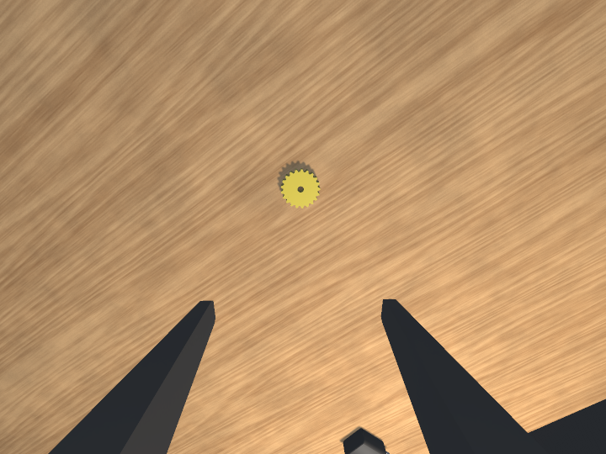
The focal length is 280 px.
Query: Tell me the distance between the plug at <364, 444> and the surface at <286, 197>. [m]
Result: 0.367
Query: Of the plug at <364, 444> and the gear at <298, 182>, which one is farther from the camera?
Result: plug
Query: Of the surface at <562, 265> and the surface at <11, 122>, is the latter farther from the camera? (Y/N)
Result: N
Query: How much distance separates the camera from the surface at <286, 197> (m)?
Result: 0.278
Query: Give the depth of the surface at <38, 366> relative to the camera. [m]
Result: 0.353
